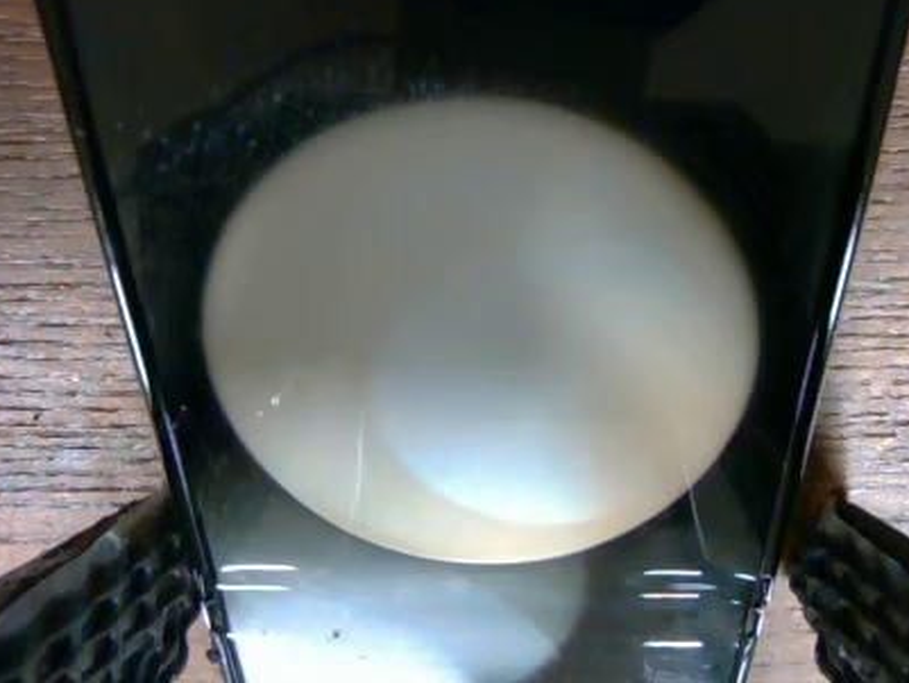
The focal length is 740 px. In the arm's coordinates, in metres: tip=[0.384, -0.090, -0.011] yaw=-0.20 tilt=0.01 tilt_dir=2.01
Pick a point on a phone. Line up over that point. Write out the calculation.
Phone: at (676, 1)
Going straight down, the gripper lands at: (510, 536)
Offset right in the picture ≈ 0.014 m
Offset up in the picture ≈ 0.065 m
Picture right, in the arm's axes = (cos(yaw), sin(yaw)) = (cos(-0.20), sin(-0.20)) = (0.980, -0.199)
Picture up, in the arm's axes = (-sin(yaw), cos(yaw)) = (0.199, 0.980)
Move = offset right * picture right + offset up * picture up = 0.014 * (0.980, -0.199) + 0.065 * (0.199, 0.980) = (0.027, 0.061) m
Target = tip + move = (0.384, -0.090) + (0.027, 0.061) = (0.411, -0.029) m
Distance to move = sqrt(0.027^2 + 0.061^2) = 0.067 m
Lined up before moving (within 0.02 m)? 0.067 >= 0.02, so no
